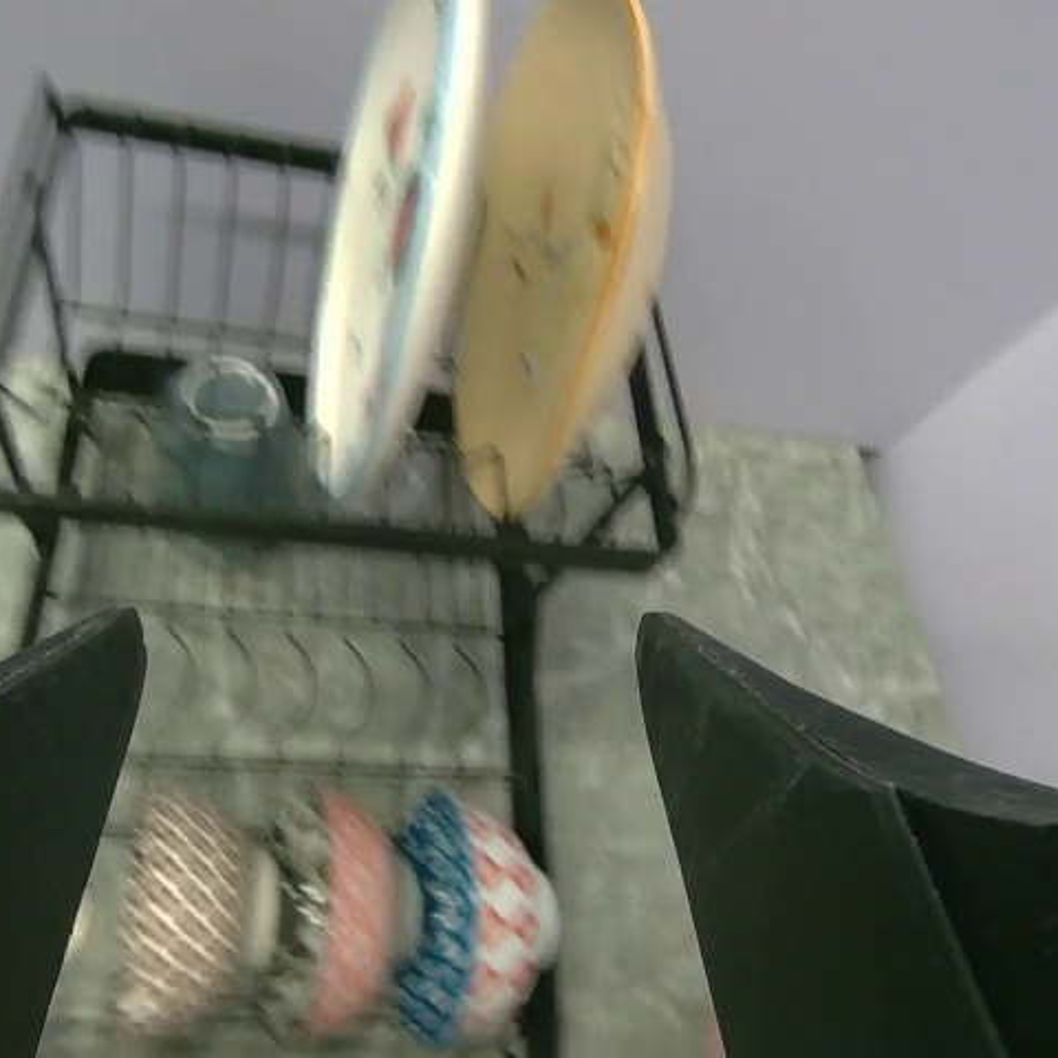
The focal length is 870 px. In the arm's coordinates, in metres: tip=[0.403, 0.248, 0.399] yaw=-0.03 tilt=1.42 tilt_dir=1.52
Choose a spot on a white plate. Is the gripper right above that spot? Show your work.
White plate: at (426, 199)
Going straight down, the gripper lands at: (290, 886)
Error right in the picture ≈ 0.010 m
Error up in the picture ≈ 0.139 m
Picture right, in the arm's axes = (cos(yaw), sin(yaw)) = (cos(-0.03), sin(-0.03)) = (1.000, -0.030)
Picture up, in the arm's axes = (-sin(yaw), cos(yaw)) = (0.030, 1.000)
Move = error right × picture right + error up × picture up = 0.010 × (1.000, -0.030) + 0.139 × (0.030, 1.000) = (0.014, 0.139) m
Goal = tip + move = (0.403, 0.248) + (0.014, 0.139) = (0.417, 0.387) m
Length of the move = √(0.014² + 0.139²) = 0.140 m
Lined up (within 0.02 m)? 0.140 ≥ 0.02, so no
